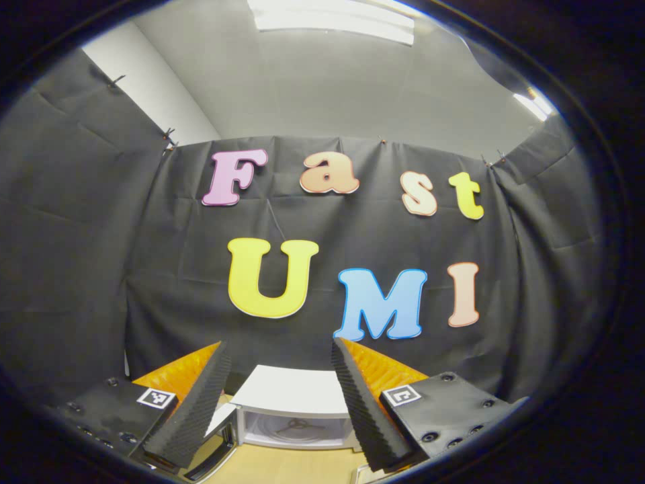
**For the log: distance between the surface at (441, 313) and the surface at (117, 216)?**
1472 mm

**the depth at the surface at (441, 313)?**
755 mm

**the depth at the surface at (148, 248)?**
735 mm

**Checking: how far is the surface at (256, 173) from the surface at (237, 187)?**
119 mm

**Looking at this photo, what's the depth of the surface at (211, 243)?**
794 mm

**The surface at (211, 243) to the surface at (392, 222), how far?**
751 mm

